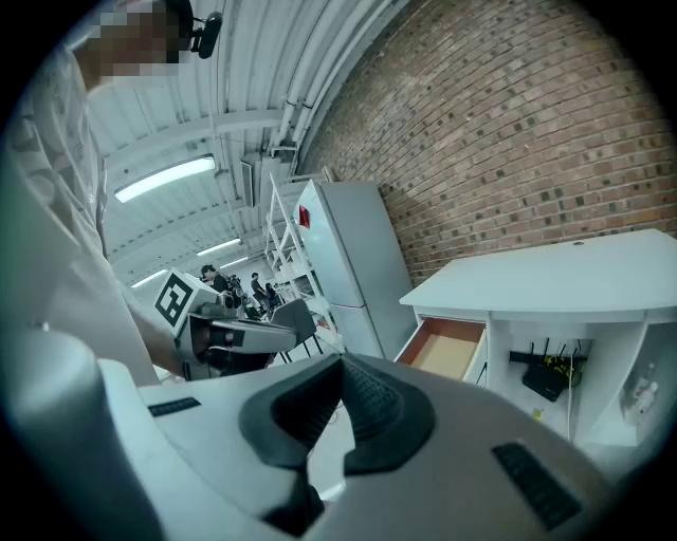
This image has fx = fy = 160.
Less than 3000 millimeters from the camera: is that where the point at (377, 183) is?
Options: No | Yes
Yes
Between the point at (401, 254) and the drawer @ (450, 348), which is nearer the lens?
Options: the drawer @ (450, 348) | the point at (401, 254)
the drawer @ (450, 348)
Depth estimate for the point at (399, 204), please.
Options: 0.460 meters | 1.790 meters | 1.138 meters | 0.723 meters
1.138 meters
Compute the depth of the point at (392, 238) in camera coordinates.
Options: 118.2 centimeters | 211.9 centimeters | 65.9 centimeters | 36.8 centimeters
118.2 centimeters
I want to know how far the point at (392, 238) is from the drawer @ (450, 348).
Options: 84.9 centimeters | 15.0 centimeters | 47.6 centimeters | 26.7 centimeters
84.9 centimeters
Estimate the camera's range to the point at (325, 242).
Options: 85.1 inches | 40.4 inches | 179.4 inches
40.4 inches
